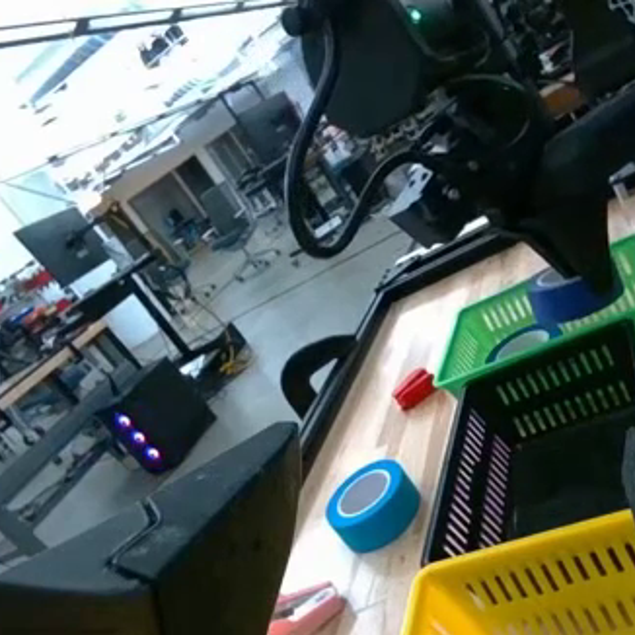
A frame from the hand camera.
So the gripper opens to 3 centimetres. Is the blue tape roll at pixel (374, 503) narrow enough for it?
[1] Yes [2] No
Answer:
2
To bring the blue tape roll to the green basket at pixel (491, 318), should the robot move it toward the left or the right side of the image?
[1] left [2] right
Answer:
2
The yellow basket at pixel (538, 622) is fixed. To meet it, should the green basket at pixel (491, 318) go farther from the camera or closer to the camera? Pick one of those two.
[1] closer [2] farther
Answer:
1
